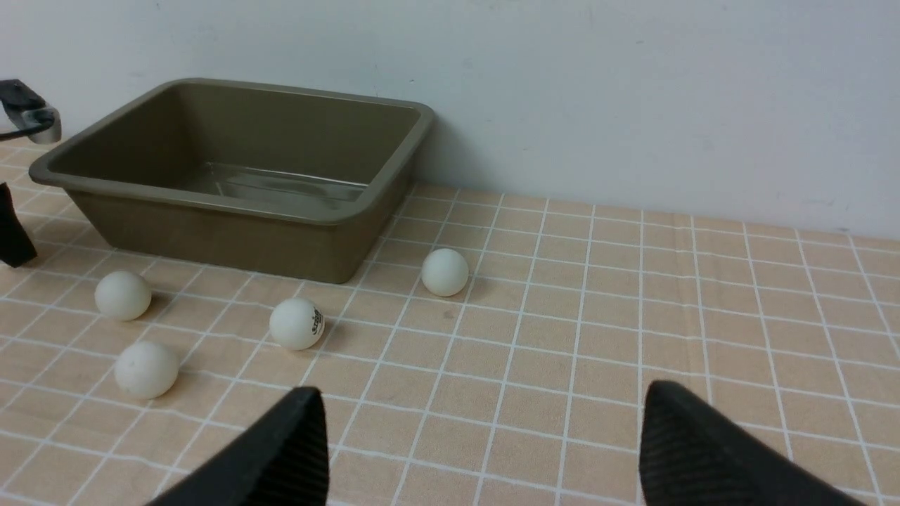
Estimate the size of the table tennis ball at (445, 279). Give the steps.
True span ≈ 3.9 cm
Edges: (445, 249), (445, 296)
Span in the image = 296 - 249 = 47 px
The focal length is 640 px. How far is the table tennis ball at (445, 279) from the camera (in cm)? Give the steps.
Distance = focal length * true span / span in the image = 640 * 3.9 / 47 = 53.1 cm
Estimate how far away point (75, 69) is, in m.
0.735
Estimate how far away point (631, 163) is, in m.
0.626
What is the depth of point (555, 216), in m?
0.640
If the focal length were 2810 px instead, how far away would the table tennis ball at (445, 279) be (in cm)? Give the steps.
Distance = focal length * true span / span in the image = 2810 * 3.9 / 47 = 233.2 cm
